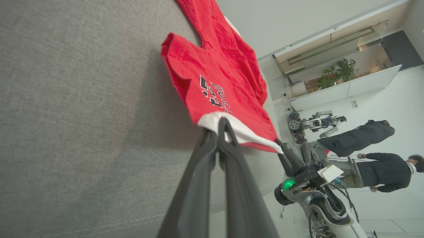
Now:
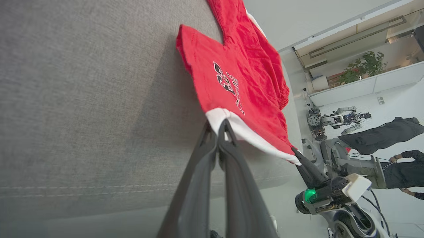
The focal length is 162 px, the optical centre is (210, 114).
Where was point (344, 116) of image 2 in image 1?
[321, 120]
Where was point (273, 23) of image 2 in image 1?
[253, 32]
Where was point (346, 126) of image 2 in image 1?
[324, 129]
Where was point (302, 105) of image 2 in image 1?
[282, 110]
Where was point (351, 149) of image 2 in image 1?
[329, 151]
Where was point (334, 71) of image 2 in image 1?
[311, 77]
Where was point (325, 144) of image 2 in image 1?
[305, 148]
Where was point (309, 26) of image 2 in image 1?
[287, 36]
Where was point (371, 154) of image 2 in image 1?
[348, 156]
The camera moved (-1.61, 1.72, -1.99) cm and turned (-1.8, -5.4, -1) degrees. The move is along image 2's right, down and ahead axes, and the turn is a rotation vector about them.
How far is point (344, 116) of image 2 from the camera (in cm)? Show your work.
In image 1: (321, 120)
Lens distortion: small
Without the rotation = (321, 120) rotated by (1.8, 5.4, 1) degrees = (345, 117)
Disparity in x = 345 − 344 = 1 px, too small to triangulate
Estimated depth ≈ 241.0 cm
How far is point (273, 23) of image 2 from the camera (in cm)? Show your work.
In image 1: (253, 32)
Lens distortion: small
Without the rotation = (253, 32) rotated by (1.8, 5.4, 1) degrees = (272, 24)
Disparity in x = 272 − 273 = -1 px, too small to triangulate
Estimated depth ≈ 79.5 cm
